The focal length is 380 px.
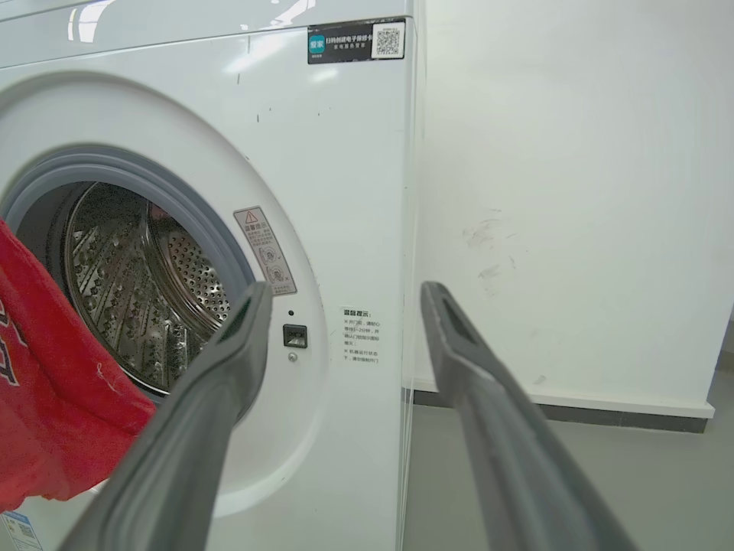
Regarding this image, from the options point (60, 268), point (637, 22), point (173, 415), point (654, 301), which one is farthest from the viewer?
point (654, 301)

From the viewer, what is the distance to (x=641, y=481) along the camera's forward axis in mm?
777

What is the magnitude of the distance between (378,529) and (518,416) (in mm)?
382

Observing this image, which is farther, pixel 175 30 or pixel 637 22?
pixel 637 22

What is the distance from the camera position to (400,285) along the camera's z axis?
296 millimetres

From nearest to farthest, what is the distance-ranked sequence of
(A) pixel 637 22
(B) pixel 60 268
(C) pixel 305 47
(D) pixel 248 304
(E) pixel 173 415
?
(E) pixel 173 415 → (D) pixel 248 304 → (C) pixel 305 47 → (B) pixel 60 268 → (A) pixel 637 22

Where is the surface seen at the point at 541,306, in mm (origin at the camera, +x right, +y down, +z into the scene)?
(398, 71, 891)

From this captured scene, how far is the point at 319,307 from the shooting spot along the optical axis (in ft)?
1.08

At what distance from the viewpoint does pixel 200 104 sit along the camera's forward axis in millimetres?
279

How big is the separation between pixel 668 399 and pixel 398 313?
3.024 feet

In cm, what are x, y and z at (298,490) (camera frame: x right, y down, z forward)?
(-7.0, 21.8, 37.8)

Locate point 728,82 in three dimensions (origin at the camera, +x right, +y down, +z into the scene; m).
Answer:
(0.670, -0.358, 0.703)

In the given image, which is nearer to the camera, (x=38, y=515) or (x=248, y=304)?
(x=248, y=304)

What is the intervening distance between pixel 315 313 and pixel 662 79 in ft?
2.71

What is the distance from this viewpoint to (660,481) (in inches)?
30.49

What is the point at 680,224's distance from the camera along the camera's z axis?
2.592 ft

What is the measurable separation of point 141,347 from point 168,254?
0.21 metres

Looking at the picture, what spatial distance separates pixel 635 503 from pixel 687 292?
0.44m

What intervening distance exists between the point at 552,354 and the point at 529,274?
20.4cm

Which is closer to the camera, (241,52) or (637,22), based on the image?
(241,52)

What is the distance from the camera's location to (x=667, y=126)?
745 mm

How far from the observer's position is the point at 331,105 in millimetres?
264

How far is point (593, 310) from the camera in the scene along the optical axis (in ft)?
2.85
